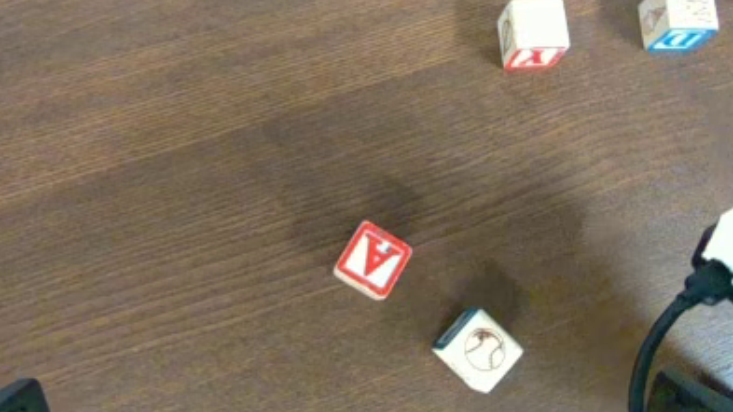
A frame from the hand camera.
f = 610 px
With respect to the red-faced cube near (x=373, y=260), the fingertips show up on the left side of the frame.
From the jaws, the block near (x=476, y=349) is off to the right as seen in the photo.
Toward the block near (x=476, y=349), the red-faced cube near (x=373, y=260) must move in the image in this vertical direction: down.
